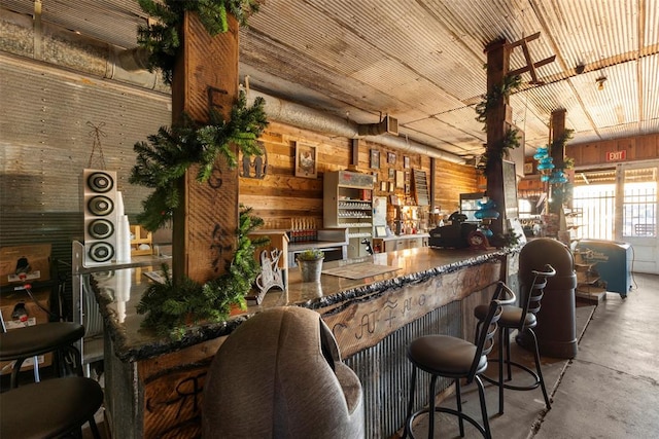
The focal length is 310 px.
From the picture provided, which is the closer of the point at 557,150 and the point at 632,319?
the point at 632,319

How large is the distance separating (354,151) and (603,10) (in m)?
3.85

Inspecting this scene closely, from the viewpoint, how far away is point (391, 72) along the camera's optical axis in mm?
3828

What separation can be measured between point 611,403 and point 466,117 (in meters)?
4.57

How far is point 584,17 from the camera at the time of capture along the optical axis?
2857 millimetres

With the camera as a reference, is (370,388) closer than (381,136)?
Yes

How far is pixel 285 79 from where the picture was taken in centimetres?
400

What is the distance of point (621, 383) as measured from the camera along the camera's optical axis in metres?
2.61

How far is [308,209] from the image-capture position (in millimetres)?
5410

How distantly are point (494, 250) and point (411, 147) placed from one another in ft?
13.0

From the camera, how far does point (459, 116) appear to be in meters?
5.50

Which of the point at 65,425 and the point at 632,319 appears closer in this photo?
the point at 65,425

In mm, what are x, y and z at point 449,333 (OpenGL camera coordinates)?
(947, -902, -2432)

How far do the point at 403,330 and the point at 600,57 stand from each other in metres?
4.02

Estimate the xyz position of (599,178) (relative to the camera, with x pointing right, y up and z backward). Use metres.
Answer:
(7.13, 1.09, -8.12)

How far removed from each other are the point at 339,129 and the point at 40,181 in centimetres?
368

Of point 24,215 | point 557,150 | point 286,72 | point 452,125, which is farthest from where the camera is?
point 452,125

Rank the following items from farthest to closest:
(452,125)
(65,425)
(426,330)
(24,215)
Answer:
(452,125), (24,215), (426,330), (65,425)

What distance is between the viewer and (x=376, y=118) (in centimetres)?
545

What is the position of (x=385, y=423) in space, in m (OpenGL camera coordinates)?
(0.35, -1.26, -1.91)

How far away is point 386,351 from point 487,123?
2719mm

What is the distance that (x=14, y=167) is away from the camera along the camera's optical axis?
289 centimetres

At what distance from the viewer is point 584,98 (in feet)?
15.6
